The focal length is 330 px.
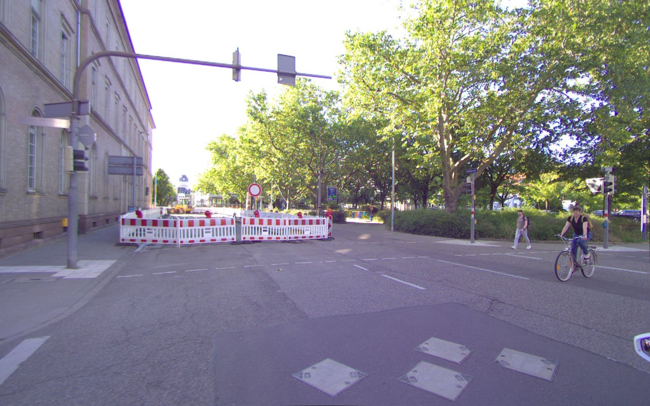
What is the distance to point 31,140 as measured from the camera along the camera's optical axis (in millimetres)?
11807

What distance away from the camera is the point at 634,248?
14348 millimetres

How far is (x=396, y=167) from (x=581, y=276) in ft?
97.9

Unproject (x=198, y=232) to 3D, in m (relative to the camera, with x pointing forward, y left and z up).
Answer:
(20.34, 7.86, -1.58)

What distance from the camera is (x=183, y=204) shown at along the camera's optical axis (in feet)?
201

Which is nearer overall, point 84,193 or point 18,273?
point 18,273

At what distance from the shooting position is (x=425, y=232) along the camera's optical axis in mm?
20098

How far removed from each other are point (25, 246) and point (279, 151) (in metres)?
24.1

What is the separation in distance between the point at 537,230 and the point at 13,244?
68.4 feet

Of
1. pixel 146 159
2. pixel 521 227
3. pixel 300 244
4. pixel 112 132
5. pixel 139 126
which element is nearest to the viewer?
pixel 300 244

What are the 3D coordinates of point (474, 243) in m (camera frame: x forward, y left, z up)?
(15.86, -6.98, -1.74)

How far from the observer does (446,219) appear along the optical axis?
18.5 m

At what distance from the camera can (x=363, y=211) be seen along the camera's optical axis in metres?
41.9

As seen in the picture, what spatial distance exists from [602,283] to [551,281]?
916 millimetres

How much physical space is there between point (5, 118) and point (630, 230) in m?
29.7

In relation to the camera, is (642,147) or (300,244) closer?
(300,244)

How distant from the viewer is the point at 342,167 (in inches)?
1607

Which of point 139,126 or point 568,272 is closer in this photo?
point 568,272

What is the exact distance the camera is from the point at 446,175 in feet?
64.6

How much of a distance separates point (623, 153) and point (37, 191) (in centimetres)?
3266

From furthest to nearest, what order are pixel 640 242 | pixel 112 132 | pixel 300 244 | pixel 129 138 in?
pixel 129 138 > pixel 112 132 > pixel 640 242 > pixel 300 244

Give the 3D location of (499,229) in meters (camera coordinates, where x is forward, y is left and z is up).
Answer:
(17.21, -8.88, -1.19)

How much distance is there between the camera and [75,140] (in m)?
8.35
